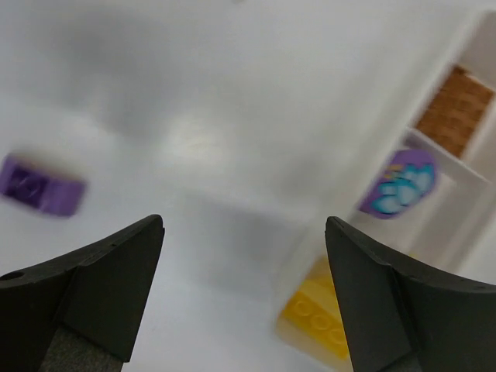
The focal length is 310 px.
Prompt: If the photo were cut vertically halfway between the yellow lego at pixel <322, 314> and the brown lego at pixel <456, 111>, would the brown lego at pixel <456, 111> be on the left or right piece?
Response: right

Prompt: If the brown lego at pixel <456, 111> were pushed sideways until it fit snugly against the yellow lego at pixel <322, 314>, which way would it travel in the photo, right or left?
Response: left

